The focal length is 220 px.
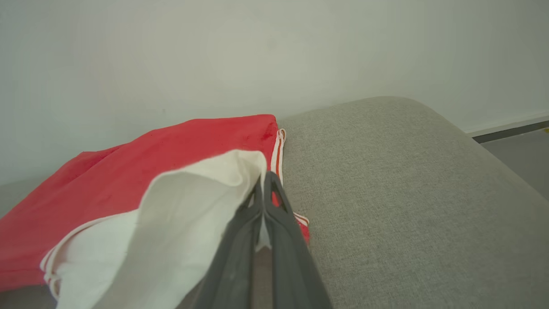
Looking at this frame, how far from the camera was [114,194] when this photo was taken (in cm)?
26.0

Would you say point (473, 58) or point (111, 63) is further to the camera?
point (473, 58)

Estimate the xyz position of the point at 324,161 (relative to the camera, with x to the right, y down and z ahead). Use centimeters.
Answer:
(6.2, 0.8, 27.3)

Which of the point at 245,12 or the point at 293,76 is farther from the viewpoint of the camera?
the point at 293,76

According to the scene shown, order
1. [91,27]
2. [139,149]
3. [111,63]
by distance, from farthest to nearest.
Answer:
1. [111,63]
2. [91,27]
3. [139,149]

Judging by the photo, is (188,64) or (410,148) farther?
(188,64)

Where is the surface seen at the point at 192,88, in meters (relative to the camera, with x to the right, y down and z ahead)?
(-0.170, -0.139, 0.470)

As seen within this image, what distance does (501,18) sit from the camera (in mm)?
458

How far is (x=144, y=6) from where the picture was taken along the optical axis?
37.7cm

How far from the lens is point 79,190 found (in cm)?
27.9

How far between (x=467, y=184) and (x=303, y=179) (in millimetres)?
170

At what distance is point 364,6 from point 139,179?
0.476 metres

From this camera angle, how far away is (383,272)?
6.66 inches

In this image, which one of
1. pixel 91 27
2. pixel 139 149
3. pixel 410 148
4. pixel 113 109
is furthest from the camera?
pixel 113 109

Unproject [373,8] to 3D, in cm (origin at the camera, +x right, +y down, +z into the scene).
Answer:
(18.2, -27.0, 42.4)

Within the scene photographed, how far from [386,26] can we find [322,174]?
0.370 meters

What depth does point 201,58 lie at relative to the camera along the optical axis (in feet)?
1.436

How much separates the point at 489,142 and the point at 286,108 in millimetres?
659

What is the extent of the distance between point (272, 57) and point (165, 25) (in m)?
0.198

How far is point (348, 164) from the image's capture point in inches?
10.41

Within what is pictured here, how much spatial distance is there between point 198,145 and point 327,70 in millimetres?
324

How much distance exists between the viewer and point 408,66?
1.639 ft

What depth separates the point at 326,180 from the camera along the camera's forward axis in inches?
9.73
